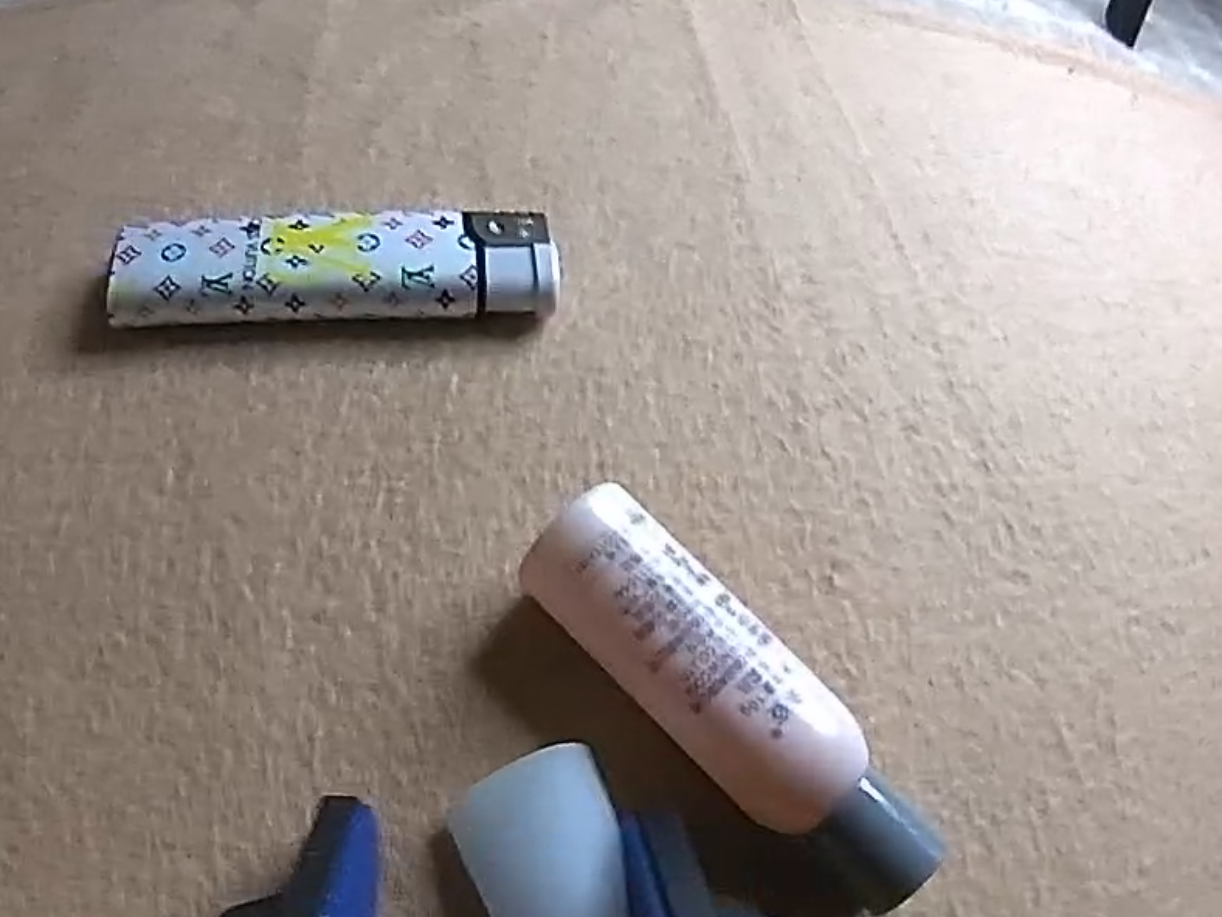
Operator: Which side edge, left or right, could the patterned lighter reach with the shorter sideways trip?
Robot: Left.
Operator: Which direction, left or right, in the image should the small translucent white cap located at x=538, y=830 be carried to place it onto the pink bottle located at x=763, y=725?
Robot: Right.
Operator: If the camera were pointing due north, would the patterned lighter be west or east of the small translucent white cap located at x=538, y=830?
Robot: West.
